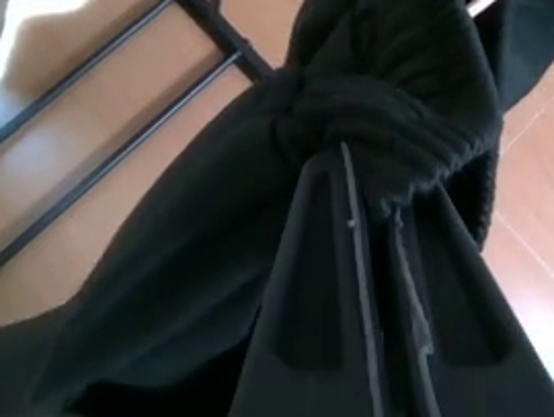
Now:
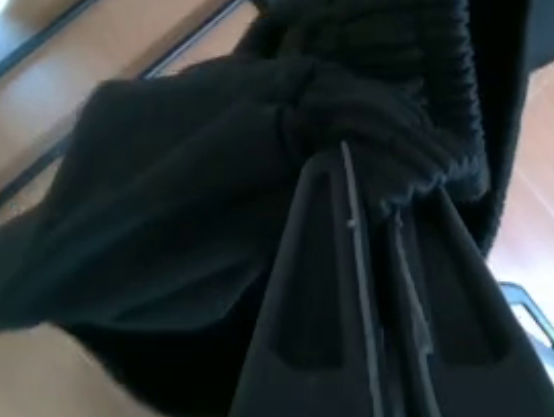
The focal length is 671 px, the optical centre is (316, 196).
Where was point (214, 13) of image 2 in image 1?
[201, 78]
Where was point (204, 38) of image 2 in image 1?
[192, 101]
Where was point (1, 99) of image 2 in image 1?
out of view
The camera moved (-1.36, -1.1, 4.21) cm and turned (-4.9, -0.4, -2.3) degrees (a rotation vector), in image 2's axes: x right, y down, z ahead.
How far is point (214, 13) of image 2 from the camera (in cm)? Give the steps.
Same point in image 1: (201, 78)
Lens distortion: small
With the camera's turn undone = (201, 78) rotated by (4.9, 0.4, 2.3) degrees = (210, 13)
Disparity in x = 210 - 214 = -4 px, too small to triangulate
Depth by eye ≈ 119.0 cm
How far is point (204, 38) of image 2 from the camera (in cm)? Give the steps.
Same point in image 1: (192, 101)
Lens distortion: small
With the camera's turn undone = (192, 101) rotated by (4.9, 0.4, 2.3) degrees = (200, 37)
Disparity in x = 200 - 204 = -4 px, too small to triangulate
Depth by eye ≈ 118.1 cm
